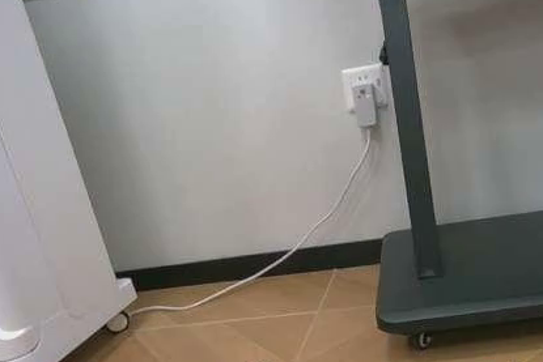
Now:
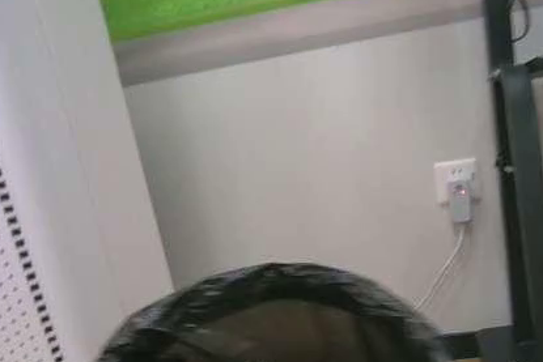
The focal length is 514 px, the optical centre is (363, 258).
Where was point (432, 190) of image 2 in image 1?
[338, 97]
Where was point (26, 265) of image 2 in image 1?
out of view
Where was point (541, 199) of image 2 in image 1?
[406, 83]
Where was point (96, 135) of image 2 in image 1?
out of view
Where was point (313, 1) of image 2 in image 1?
out of view
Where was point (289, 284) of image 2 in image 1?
moved
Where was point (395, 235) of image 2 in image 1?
[306, 144]
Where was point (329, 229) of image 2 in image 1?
[243, 139]
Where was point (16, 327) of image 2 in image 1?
out of view
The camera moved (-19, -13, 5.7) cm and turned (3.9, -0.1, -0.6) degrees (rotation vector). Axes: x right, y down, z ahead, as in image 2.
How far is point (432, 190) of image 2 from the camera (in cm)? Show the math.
Match in image 1: (338, 97)
Lens distortion: small
Without the rotation = (338, 97) rotated by (-3.9, 0.1, 0.6) degrees = (341, 134)
Shift in x = 341 - 432 = -91 px
Pixels from centre = 341 - 363 = -22 px
Depth = (focal length * move right - pixels from centre * move ahead) / shift = (514 * (-19) - (-22) * 5.7) / (-91) = (-9766 - (-125.4)) / (-91) = -9640.6 / (-91) = 105.9 cm
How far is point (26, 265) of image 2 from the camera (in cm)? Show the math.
Match in image 1: out of view, so can't triangulate
Estimated depth ~ 61.6 cm
